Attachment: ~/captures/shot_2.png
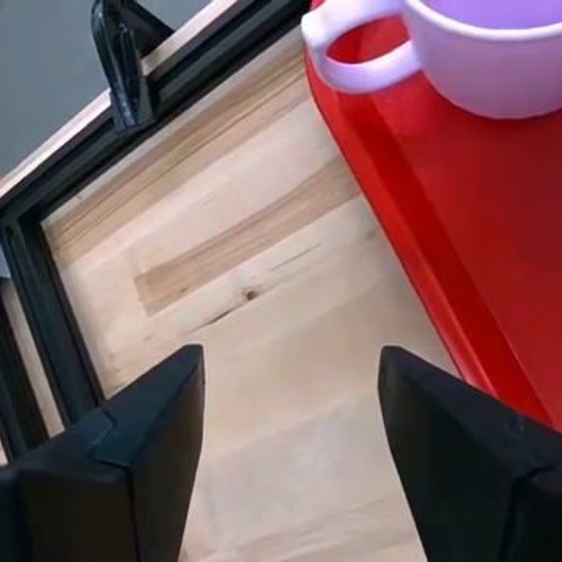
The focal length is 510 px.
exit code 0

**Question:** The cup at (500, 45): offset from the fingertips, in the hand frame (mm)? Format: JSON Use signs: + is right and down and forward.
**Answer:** {"right_mm": 60, "down_mm": -71, "forward_mm": 61}

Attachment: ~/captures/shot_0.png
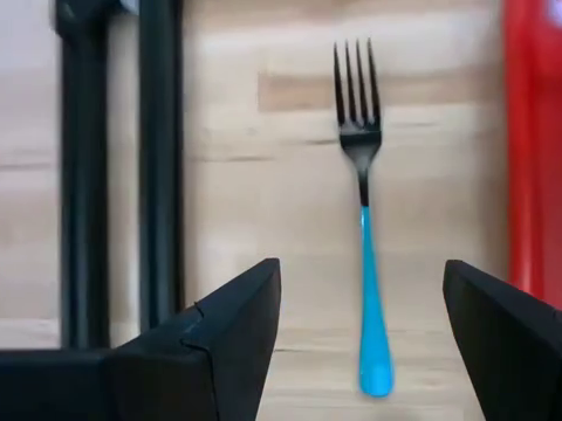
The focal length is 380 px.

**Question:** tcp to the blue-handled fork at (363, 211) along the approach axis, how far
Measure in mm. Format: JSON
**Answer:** {"value_mm": 121}

